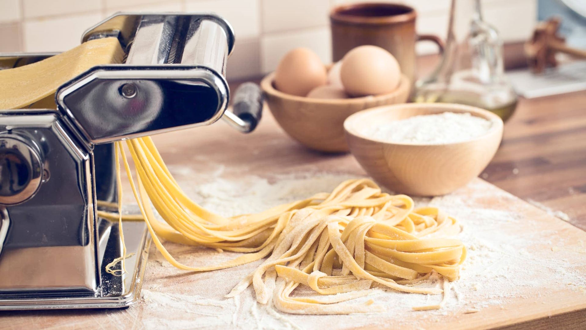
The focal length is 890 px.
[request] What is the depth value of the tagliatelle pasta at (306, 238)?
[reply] From the lens, the tagliatelle pasta at (306, 238) is about 67 cm away.
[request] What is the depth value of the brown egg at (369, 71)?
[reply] From the lens, the brown egg at (369, 71) is about 81 cm away.
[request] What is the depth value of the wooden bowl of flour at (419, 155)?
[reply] From the lens, the wooden bowl of flour at (419, 155) is about 72 cm away.
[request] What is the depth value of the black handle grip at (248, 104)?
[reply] From the lens, the black handle grip at (248, 104) is about 81 cm away.
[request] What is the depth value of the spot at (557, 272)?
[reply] From the lens, the spot at (557, 272) is about 64 cm away.
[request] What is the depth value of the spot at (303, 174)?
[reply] From the lens, the spot at (303, 174) is about 82 cm away.
